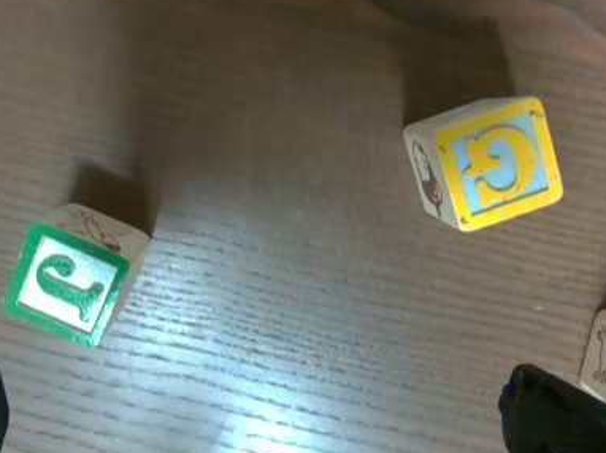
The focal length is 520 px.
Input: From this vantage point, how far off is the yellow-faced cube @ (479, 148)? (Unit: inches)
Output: As far as I can tell, the yellow-faced cube @ (479, 148) is 5.4 in from the camera.
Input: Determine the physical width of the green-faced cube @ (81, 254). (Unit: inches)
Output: For the green-faced cube @ (81, 254), the width is 1.2 in.
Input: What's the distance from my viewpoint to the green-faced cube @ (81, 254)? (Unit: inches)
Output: The green-faced cube @ (81, 254) has a depth from the camera of 5.7 in.
